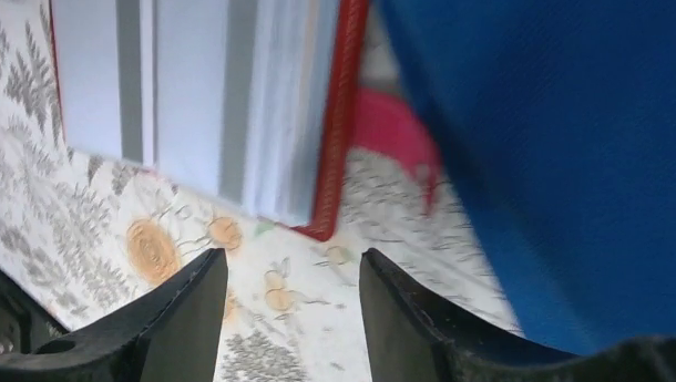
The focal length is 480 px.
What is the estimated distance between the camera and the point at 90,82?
209mm

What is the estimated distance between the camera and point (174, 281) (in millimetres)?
110

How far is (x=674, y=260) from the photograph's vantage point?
11.0 centimetres

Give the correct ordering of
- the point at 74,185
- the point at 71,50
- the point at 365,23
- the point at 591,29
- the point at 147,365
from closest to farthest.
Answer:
the point at 147,365 < the point at 591,29 < the point at 365,23 < the point at 71,50 < the point at 74,185

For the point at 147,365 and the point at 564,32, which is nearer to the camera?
the point at 147,365

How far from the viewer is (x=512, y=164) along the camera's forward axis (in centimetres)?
12.7

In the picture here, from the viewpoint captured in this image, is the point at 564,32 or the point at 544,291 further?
the point at 544,291

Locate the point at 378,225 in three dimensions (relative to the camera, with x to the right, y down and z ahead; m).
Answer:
(0.015, 0.013, 0.180)

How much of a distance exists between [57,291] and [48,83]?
0.147 m

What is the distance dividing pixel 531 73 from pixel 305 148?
3.19 inches

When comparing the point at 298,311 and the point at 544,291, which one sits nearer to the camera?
the point at 544,291

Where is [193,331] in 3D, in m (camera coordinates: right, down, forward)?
(-0.031, 0.030, 0.100)

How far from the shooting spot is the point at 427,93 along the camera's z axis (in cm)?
14.2

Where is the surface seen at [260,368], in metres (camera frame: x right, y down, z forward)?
(-0.039, 0.089, 0.235)

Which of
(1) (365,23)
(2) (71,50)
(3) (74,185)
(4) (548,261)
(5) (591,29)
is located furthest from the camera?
(3) (74,185)

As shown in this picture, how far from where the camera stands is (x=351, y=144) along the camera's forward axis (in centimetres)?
17.4

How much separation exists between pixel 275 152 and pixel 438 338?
110 millimetres

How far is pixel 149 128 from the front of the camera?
0.204 meters

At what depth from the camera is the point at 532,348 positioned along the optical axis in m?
0.076

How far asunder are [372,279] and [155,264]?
0.544 feet

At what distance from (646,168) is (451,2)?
0.057 meters

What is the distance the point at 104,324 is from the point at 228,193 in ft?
0.364

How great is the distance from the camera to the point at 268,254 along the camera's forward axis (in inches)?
8.26
